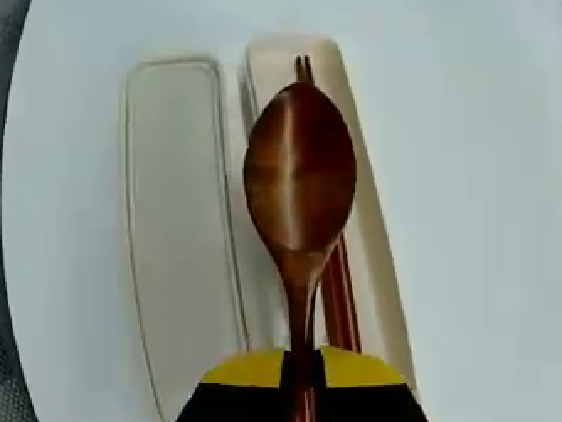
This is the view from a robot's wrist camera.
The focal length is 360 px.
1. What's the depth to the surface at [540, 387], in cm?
18.9 cm
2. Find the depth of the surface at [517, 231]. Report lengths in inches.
8.0 in
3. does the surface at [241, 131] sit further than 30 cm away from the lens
no
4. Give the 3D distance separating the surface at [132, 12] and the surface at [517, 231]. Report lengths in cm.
29.3 cm
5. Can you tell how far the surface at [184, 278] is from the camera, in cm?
16.6 cm
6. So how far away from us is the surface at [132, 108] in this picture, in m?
0.176 m
